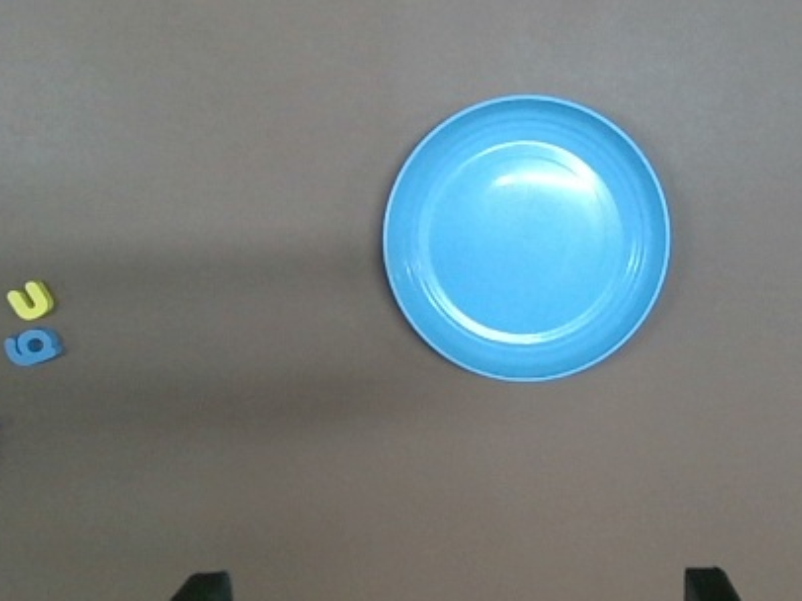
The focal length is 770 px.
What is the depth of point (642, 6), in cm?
52.7
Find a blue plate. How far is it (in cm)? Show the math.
Pixel: (528, 220)
Opposite edges: (526, 95), (526, 380)
Span in pixels = 380 − 95 = 285 px
Physical span ≈ 19.7 cm
Depth = focal length × physical span ÷ span in pixels = 770 × 19.7 ÷ 285 = 53.2 cm
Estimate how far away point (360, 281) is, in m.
0.549
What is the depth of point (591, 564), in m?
0.595
